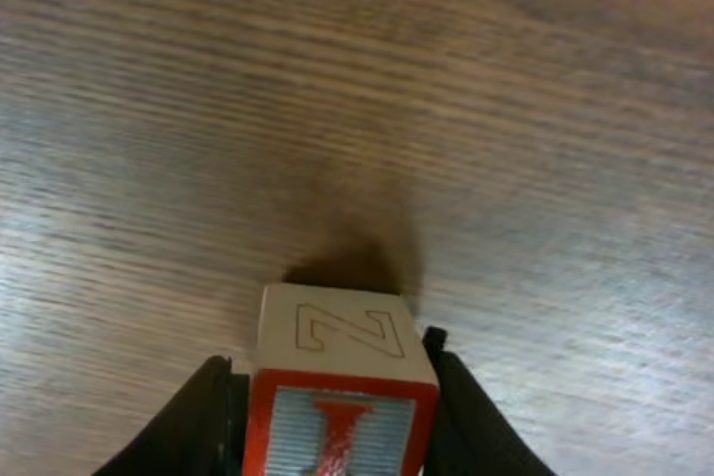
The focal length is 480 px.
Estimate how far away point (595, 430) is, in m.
0.11
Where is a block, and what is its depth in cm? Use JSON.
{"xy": [342, 402], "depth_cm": 7.4}
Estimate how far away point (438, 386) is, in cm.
7.5
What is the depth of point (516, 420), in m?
0.12
